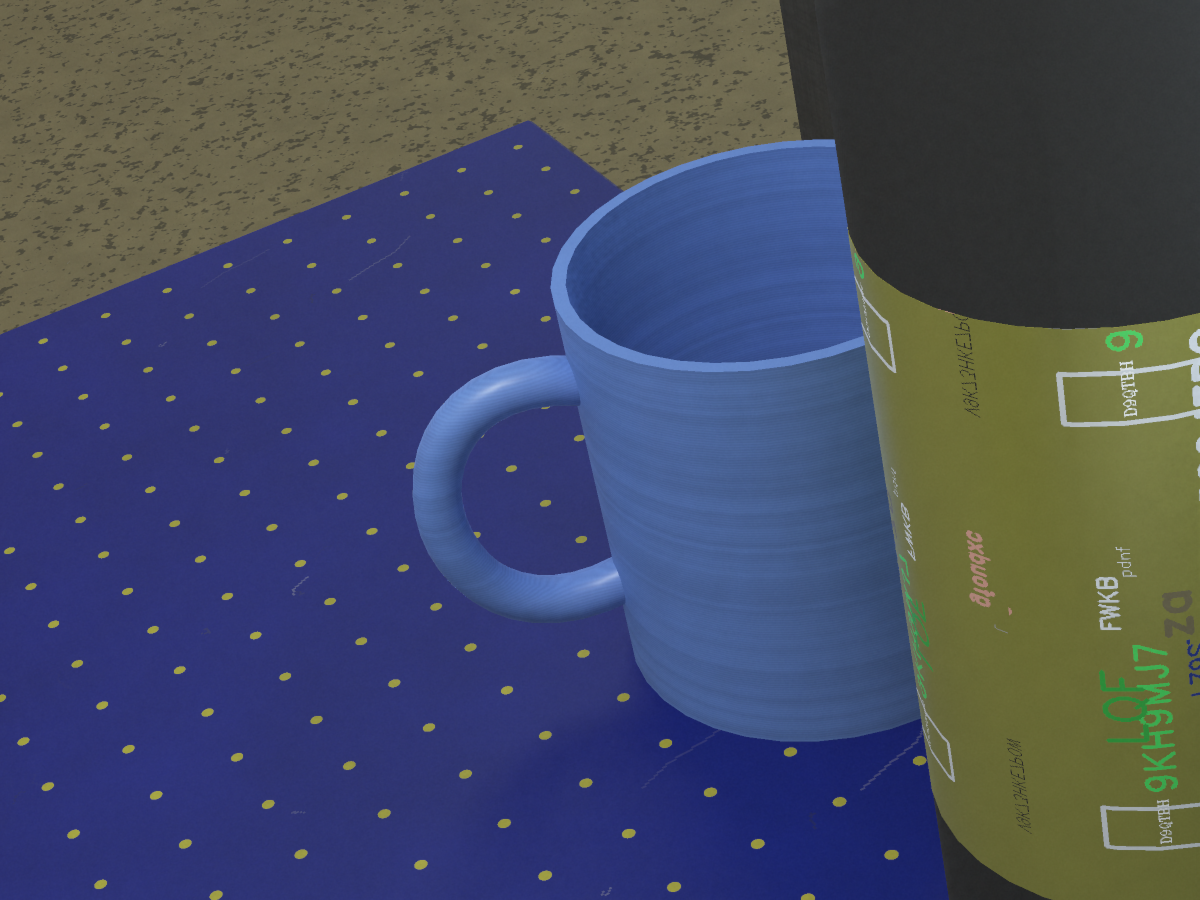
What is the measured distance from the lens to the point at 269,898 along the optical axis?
19.87 inches

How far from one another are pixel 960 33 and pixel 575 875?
0.721ft

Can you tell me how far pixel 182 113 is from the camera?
258.9 cm

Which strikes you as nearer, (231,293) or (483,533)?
(483,533)

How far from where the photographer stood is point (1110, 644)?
0.37m

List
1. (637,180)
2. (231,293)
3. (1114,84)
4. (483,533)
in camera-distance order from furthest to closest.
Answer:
(637,180)
(231,293)
(483,533)
(1114,84)

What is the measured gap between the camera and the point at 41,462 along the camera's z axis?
65.5 cm

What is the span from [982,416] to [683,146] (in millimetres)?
1990

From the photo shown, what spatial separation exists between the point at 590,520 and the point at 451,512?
0.09 m

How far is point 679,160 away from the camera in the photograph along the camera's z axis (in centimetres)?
231.0

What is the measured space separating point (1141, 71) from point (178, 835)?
0.934ft

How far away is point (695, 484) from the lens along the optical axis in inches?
19.01

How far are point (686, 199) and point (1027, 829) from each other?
0.18 meters

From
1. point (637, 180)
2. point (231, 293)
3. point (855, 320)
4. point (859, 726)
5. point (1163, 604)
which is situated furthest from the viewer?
point (637, 180)

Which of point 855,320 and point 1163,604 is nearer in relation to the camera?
point 1163,604

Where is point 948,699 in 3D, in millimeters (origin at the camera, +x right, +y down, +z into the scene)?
(55, 39, 404)

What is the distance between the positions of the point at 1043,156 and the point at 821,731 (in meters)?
0.20

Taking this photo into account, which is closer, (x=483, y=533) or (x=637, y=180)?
(x=483, y=533)

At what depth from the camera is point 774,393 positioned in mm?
466

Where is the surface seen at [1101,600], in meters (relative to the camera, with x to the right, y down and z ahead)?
(0.072, 0.022, 0.370)

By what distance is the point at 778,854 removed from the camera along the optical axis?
48.8cm

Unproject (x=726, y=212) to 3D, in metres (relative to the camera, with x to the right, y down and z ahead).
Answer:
(0.026, -0.050, 0.538)

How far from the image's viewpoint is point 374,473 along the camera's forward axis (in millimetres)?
622
